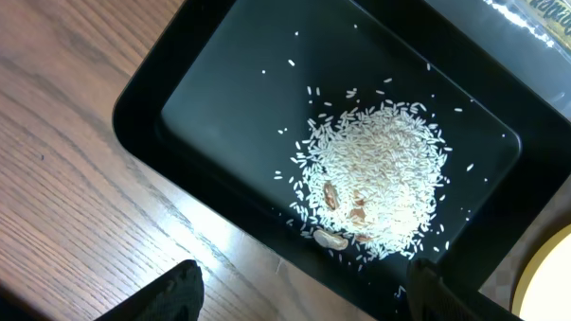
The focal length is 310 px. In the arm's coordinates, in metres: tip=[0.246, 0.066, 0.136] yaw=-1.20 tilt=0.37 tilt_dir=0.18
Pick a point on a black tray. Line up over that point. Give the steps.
Black tray: at (198, 121)
Going straight down, the gripper lands at: (287, 193)
Error right in the picture ≈ -0.066 m
Error up in the picture ≈ 0.055 m
Picture right, in the arm's axes = (cos(yaw), sin(yaw)) = (cos(-1.20), sin(-1.20)) = (0.362, -0.932)
Picture up, in the arm's axes = (-sin(yaw), cos(yaw)) = (0.932, 0.362)
Move = error right × picture right + error up × picture up = -0.066 × (0.362, -0.932) + 0.055 × (0.932, 0.362) = (0.027, 0.081) m
Goal = tip + move = (0.246, 0.066) + (0.027, 0.081) = (0.273, 0.147) m
Length of the move = √(0.027² + 0.081²) = 0.085 m
Already lined up (within 0.02 m)? 0.085 ≥ 0.02, so no
